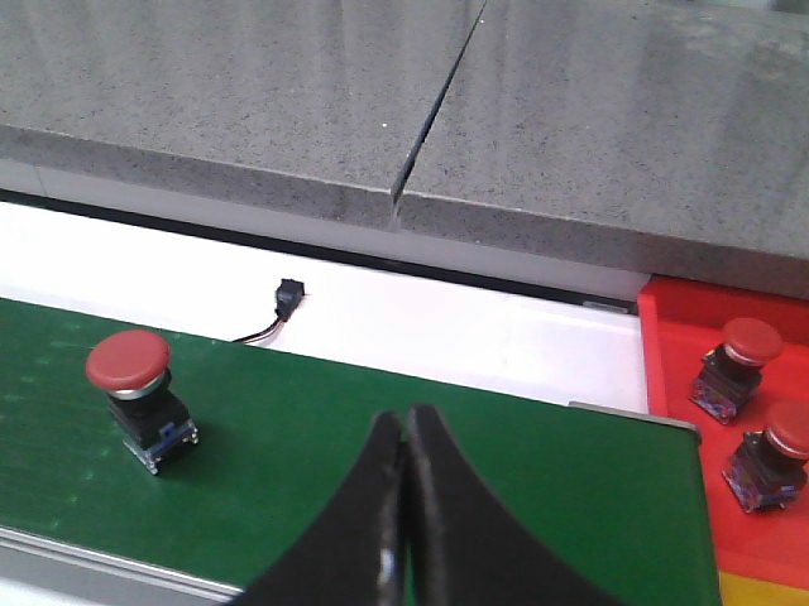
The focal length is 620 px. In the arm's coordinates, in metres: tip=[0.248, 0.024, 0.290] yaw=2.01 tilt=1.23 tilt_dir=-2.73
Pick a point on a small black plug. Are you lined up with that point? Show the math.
Small black plug: pixel (291, 293)
Spot straight below the gripper: below the picture
Error right in the picture ~ -0.088 m
Error up in the picture ~ 0.336 m
Picture right, in the arm's axes = (cos(yaw), sin(yaw)) = (cos(2.01), sin(2.01)) = (-0.425, 0.905)
Picture up, in the arm's axes = (-sin(yaw), cos(yaw)) = (-0.905, -0.425)
Move = error right * picture right + error up * picture up = -0.088 * (-0.425, 0.905) + 0.336 * (-0.905, -0.425) = (-0.267, -0.222) m
Target = tip + move = (0.248, 0.024) + (-0.267, -0.222) = (-0.019, -0.198) m
Length of the move = sqrt((-0.267)**2 + (-0.222)**2) = 0.347 m
Lined up (within 0.02 m)? 0.347 >= 0.02, so no
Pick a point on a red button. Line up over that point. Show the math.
Red button: pixel (130, 359)
Spot straight below the gripper: below the picture
Error right in the picture ~ -0.128 m
Error up in the picture ~ 0.140 m
Picture right, in the arm's axes = (cos(yaw), sin(yaw)) = (cos(2.01), sin(2.01)) = (-0.425, 0.905)
Picture up, in the arm's axes = (-sin(yaw), cos(yaw)) = (-0.905, -0.425)
Move = error right * picture right + error up * picture up = -0.128 * (-0.425, 0.905) + 0.140 * (-0.905, -0.425) = (-0.072, -0.175) m
Target = tip + move = (0.248, 0.024) + (-0.072, -0.175) = (0.176, -0.151) m
Length of the move = sqrt((-0.072)**2 + (-0.175)**2) = 0.189 m
Lined up to begin with (within 0.02 m)? 0.189 >= 0.02, so no
